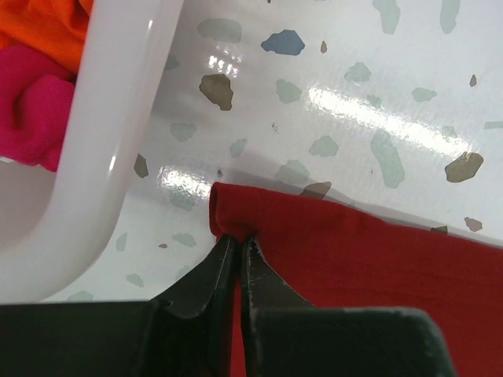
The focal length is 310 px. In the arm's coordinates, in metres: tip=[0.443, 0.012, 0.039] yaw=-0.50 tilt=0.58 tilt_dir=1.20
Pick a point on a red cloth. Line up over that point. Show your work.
Red cloth: pixel (35, 88)
Spot straight below the gripper: (244, 223)
Gap right in the image ≈ -0.051 m
Gap up in the image ≈ 0.067 m
Image right, in the arm's axes = (cos(yaw), sin(yaw)) = (cos(-0.50), sin(-0.50)) = (0.878, -0.479)
Image up, in the arm's axes = (-sin(yaw), cos(yaw)) = (0.479, 0.878)
Move = gap right * image right + gap up * image up = -0.051 * (0.878, -0.479) + 0.067 * (0.479, 0.878) = (-0.013, 0.083) m
Target = tip + move = (0.443, 0.012) + (-0.013, 0.083) = (0.430, 0.095) m
Length of the move = sqrt((-0.013)^2 + 0.083^2) = 0.084 m
Already lined up (within 0.02 m)? 0.084 >= 0.02, so no
